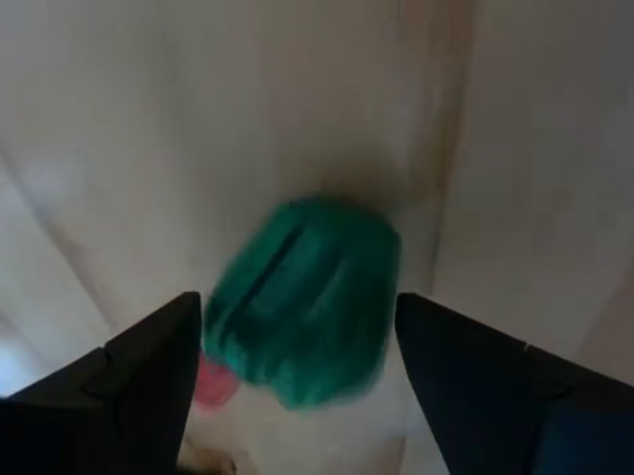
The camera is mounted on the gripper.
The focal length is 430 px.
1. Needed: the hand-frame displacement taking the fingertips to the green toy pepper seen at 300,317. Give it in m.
0.000 m to the right, 0.001 m down, 0.001 m forward.
